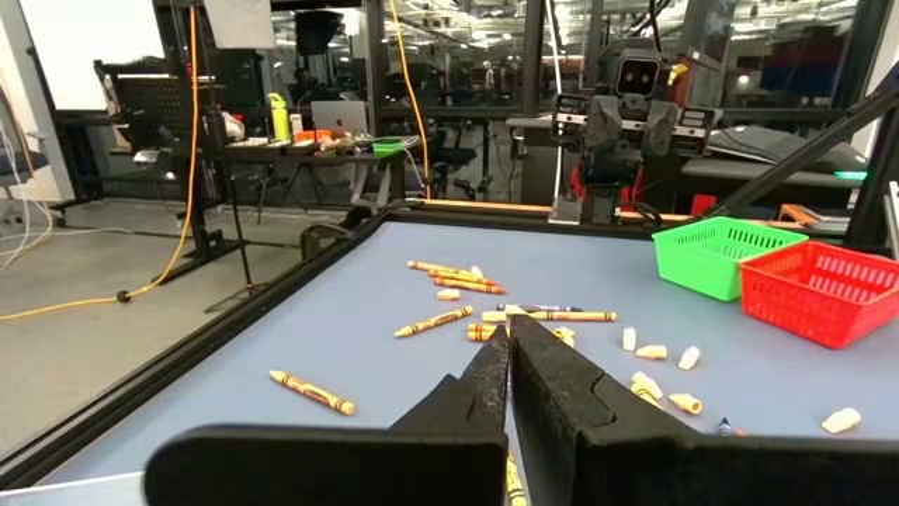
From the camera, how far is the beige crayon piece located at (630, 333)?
0.438 m.
